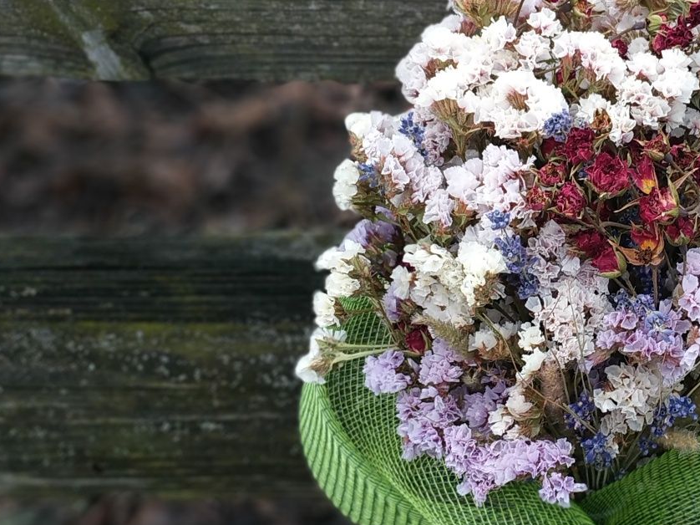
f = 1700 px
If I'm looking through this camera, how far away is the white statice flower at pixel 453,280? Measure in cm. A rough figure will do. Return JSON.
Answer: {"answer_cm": 62}
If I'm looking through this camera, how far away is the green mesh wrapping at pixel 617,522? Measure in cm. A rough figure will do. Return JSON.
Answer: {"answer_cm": 71}
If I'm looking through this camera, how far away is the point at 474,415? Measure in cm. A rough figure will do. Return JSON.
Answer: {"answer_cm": 66}
